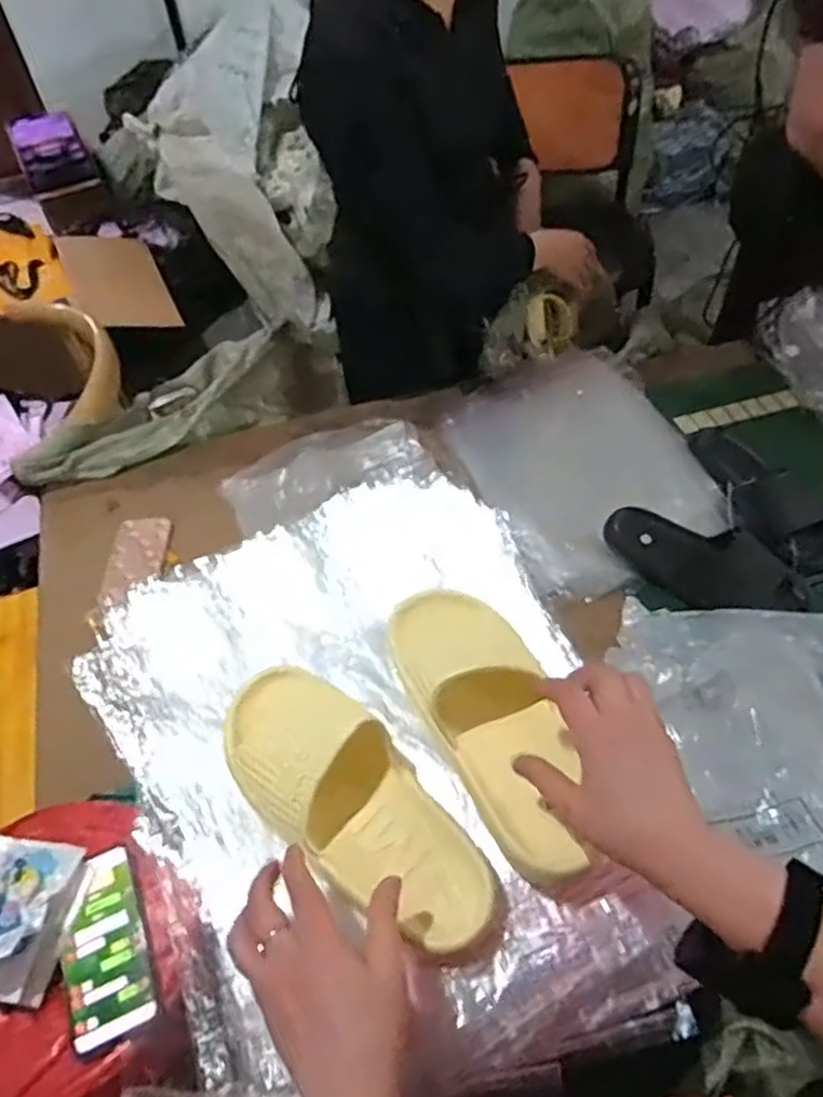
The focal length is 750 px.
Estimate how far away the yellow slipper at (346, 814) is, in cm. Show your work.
Edge pixels: (242, 689), (487, 935)
True span across the line of sight ≈ 25.9 cm
Span in the image = sqrt((487 - 242)^2 + (935 - 689)^2) = 347 px
Distance = focal length * true span / span in the image = 750 * 25.9 / 347 = 56.0 cm
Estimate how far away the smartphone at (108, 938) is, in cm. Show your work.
Edge pixels: (89, 859), (119, 1041)
True span across the line of sight ≈ 16.6 cm
Span in the image = sqrt((119 - 89)^2 + (1041 - 859)^2) = 184 px
Distance = focal length * true span / span in the image = 750 * 16.6 / 184 = 67.7 cm
